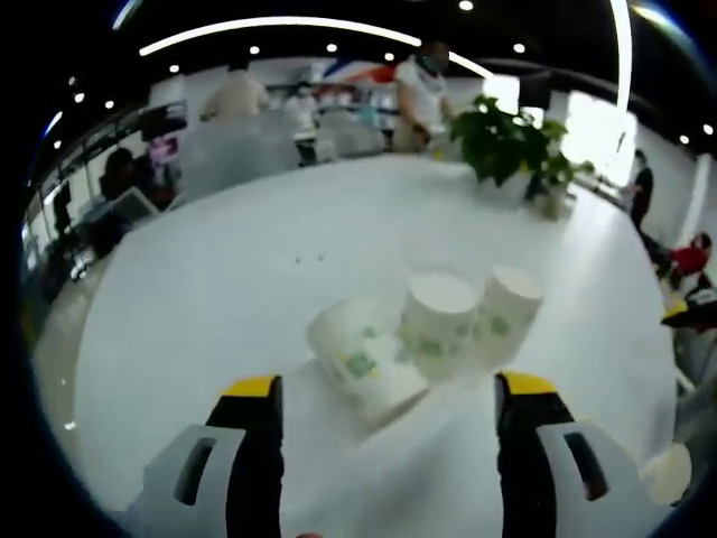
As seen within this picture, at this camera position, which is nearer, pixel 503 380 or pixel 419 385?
pixel 503 380

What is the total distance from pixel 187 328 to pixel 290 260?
0.18 metres

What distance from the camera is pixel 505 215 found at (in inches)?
20.54

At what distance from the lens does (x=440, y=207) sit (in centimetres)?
51.9

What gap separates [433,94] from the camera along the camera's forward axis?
1067 millimetres

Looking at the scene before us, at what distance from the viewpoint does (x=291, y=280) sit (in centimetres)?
29.9

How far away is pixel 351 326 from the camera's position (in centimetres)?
16.7

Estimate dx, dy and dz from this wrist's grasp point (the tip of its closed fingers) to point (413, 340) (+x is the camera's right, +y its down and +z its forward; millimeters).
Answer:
(25, -4, 43)

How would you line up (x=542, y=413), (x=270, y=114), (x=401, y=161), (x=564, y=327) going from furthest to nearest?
(x=401, y=161) > (x=270, y=114) > (x=564, y=327) > (x=542, y=413)

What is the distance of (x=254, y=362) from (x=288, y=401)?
57 mm

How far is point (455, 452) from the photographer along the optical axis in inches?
5.62

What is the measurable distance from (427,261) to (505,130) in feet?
1.31

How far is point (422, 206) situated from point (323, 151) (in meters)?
2.06

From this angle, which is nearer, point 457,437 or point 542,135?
point 457,437

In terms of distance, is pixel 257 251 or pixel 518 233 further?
pixel 518 233

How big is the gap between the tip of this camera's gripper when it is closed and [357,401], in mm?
42

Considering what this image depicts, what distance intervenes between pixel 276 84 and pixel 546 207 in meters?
4.89

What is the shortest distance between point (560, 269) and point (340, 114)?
244.8 centimetres

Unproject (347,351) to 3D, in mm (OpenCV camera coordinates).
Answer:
(-23, 51, 156)

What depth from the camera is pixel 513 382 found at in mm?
81

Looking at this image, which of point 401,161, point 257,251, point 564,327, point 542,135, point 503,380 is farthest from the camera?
point 401,161

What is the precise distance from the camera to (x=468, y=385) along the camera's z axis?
192 millimetres

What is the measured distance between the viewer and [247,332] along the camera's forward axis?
22.7cm

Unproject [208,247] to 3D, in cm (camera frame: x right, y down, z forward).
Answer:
(-32.9, -5.4, 36.4)

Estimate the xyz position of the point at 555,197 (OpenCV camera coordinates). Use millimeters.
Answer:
(476, -214, 506)

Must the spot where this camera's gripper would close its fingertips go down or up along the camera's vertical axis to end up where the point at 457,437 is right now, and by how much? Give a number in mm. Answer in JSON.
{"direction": "down", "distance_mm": 80}

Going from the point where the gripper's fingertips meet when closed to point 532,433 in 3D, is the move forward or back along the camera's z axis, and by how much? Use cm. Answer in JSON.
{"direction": "back", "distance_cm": 7.2}
